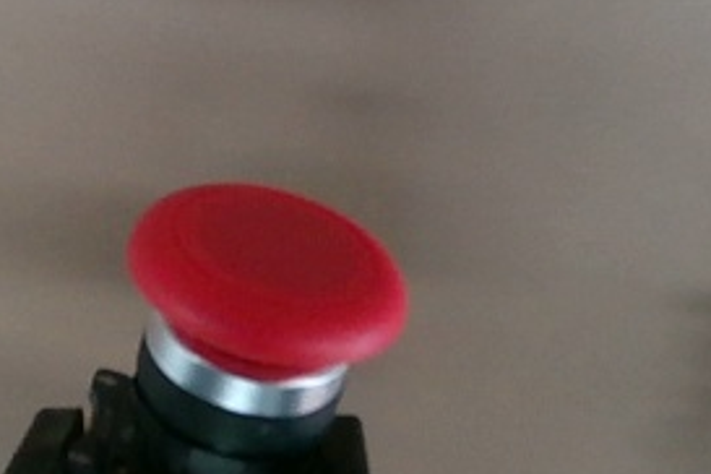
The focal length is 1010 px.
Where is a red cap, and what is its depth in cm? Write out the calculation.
Pixel: (266, 279)
Edges: (136, 282), (402, 282)
Apparent size = 402 − 136 = 266 px
Actual size ≈ 3.7 cm
Depth = focal length × actual size ÷ apparent size = 1010 × 3.7 ÷ 266 = 14.0 cm
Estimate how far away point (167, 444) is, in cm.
13.6
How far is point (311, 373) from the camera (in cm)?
13.1
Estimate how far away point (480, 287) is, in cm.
28.4
